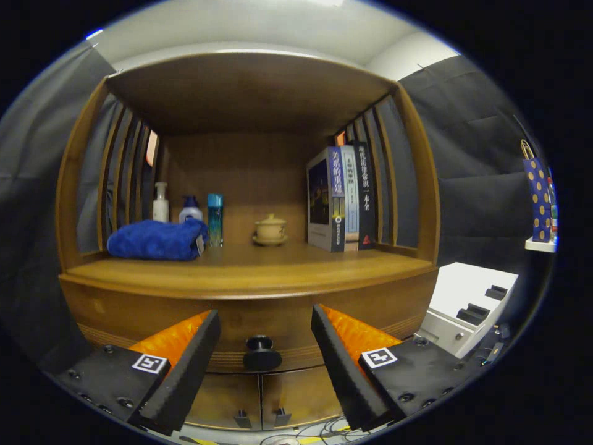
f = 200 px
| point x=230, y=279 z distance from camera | 24.3 centimetres |
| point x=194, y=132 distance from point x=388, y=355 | 71.2 centimetres |
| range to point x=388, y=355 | 6.7 centimetres |
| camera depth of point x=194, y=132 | 52.8 centimetres |
